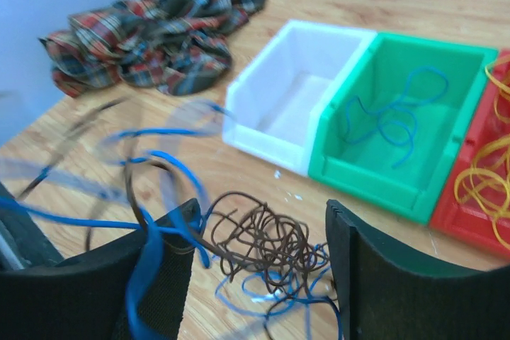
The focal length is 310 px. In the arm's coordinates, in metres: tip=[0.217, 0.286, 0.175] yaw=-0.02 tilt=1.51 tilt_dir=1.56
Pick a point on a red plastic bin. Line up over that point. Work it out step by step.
Red plastic bin: at (460, 219)
Going straight down, the gripper lands at: (309, 295)
Gap right in the picture: about 0.132 m
Gap up in the picture: about 0.041 m
Picture right, in the arm's axes = (cos(yaw), sin(yaw)) = (cos(-0.02), sin(-0.02)) = (1.000, -0.020)
Picture up, in the arm's axes = (-sin(yaw), cos(yaw)) = (0.020, 1.000)
Move = gap right * picture right + gap up * picture up = 0.132 * (1.000, -0.020) + 0.041 * (0.020, 1.000) = (0.133, 0.038) m
Goal = tip + move = (0.217, 0.286) + (0.133, 0.038) = (0.350, 0.324) m
Length of the move = sqrt(0.133^2 + 0.038^2) = 0.138 m
Already lined up (within 0.02 m)? 0.138 >= 0.02, so no
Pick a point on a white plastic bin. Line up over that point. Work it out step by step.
White plastic bin: at (281, 91)
Going straight down, the gripper lands at: (309, 295)
Gap right in the picture: about -0.019 m
Gap up in the picture: about 0.271 m
Picture right, in the arm's axes = (cos(yaw), sin(yaw)) = (cos(-0.02), sin(-0.02)) = (1.000, -0.020)
Picture up, in the arm's axes = (-sin(yaw), cos(yaw)) = (0.020, 1.000)
Move = gap right * picture right + gap up * picture up = -0.019 * (1.000, -0.020) + 0.271 * (0.020, 1.000) = (-0.014, 0.271) m
Goal = tip + move = (0.217, 0.286) + (-0.014, 0.271) = (0.203, 0.557) m
Length of the move = sqrt((-0.014)^2 + 0.271^2) = 0.271 m
Already lined up (within 0.02 m)? 0.271 >= 0.02, so no
